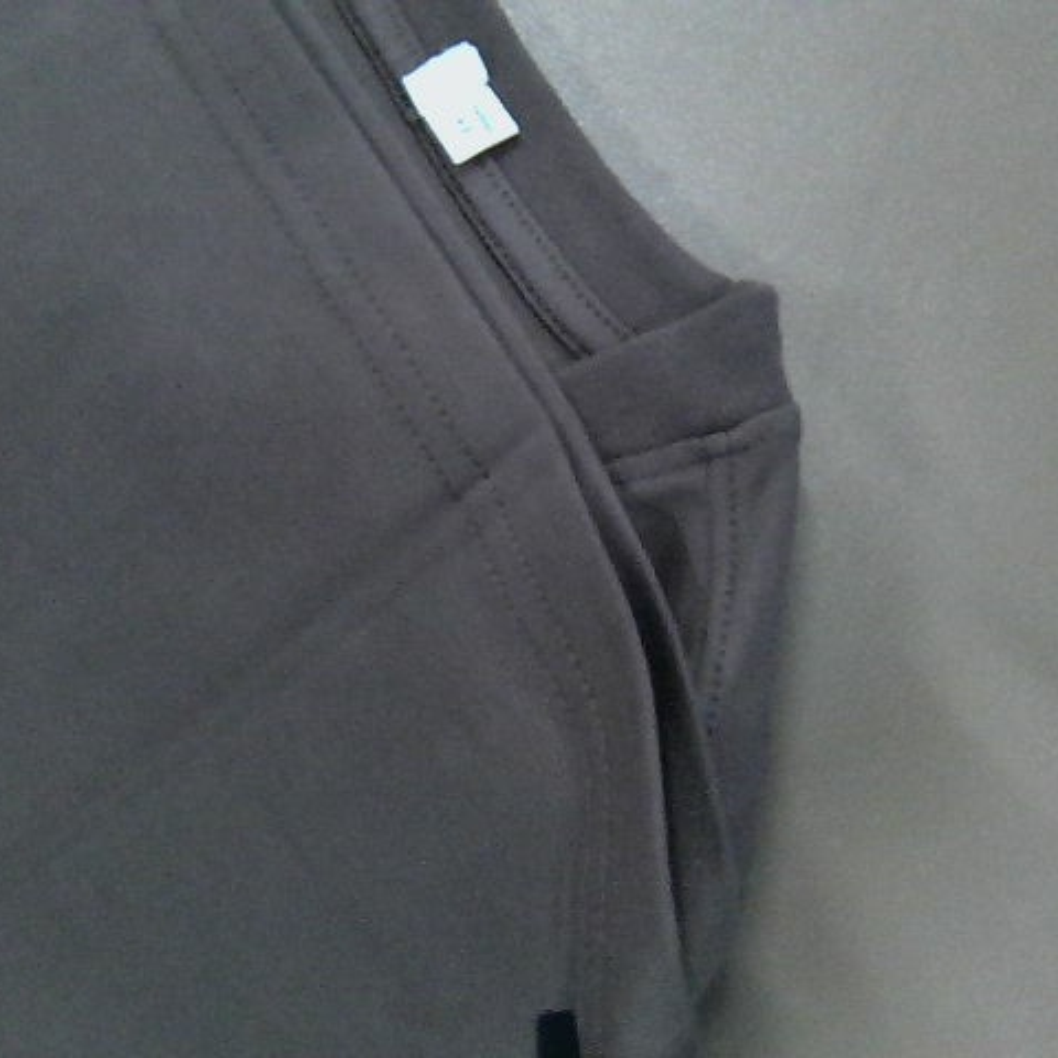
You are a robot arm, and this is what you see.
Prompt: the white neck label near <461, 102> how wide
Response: 1.2 centimetres

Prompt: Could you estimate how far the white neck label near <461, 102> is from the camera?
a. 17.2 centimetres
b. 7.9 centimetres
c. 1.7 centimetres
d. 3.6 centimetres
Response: a. 17.2 centimetres

